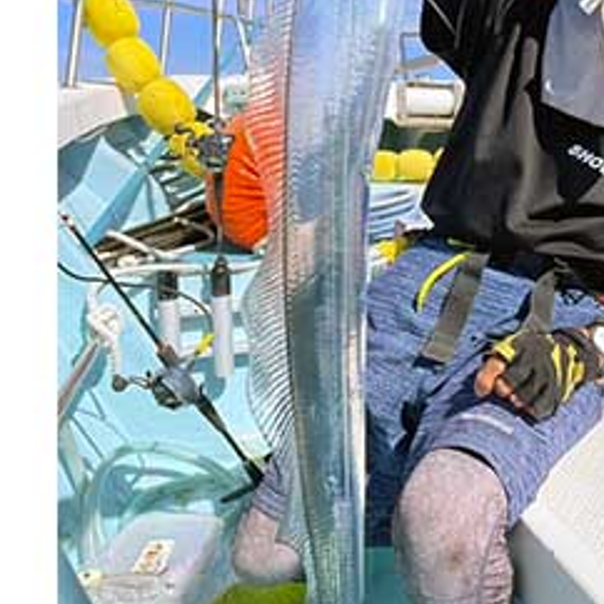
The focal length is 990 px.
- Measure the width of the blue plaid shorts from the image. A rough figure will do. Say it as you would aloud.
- thirty-seven centimetres
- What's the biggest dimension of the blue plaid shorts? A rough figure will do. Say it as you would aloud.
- fifty-three centimetres
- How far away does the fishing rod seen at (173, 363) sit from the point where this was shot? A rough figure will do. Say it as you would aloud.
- one hundred fifty-six centimetres
